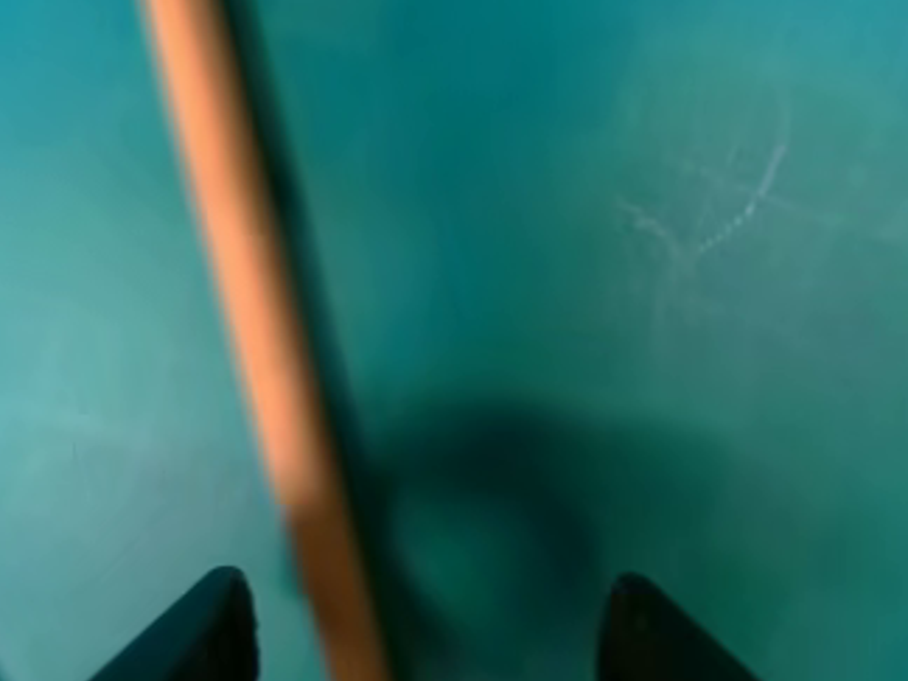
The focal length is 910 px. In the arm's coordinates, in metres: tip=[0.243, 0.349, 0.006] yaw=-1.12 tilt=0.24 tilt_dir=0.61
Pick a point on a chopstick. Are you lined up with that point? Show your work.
Chopstick: pixel (236, 267)
Going straight down, the gripper lands at: (425, 573)
Error right in the picture ≈ -0.021 m
Error up in the picture ≈ 0.036 m
Picture right, in the arm's axes = (cos(yaw), sin(yaw)) = (cos(-1.12), sin(-1.12)) = (0.436, -0.900)
Picture up, in the arm's axes = (-sin(yaw), cos(yaw)) = (0.900, 0.436)
Move = error right × picture right + error up × picture up = -0.021 × (0.436, -0.900) + 0.036 × (0.900, 0.436) = (0.023, 0.035) m
Target = tip + move = (0.243, 0.349) + (0.023, 0.035) = (0.266, 0.384) m
Distance to move = √(0.023² + 0.035²) = 0.042 m
Lined up (within 0.02 m)? 0.042 ≥ 0.02, so no
